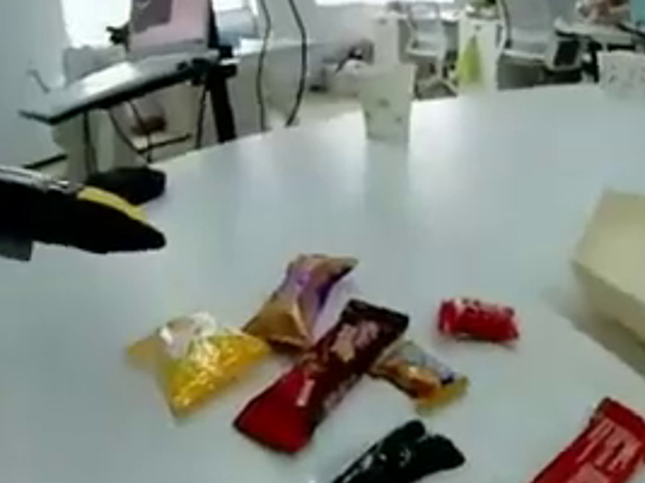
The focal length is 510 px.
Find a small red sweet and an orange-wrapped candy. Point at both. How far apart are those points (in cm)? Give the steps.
Small red sweet: at (467, 319), depth ≈ 24.9 cm
Orange-wrapped candy: at (199, 356), depth ≈ 23.3 cm
Offset across the image ≈ 13.0 cm
Depth offset = 24.9 − 23.3 = 1.6 cm
Total distance = √(offset across the image² + depth offset²) = √(13.0² + 1.6²) = 13.1 cm
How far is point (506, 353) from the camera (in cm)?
24.3
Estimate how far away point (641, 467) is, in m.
0.177
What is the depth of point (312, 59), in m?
4.468
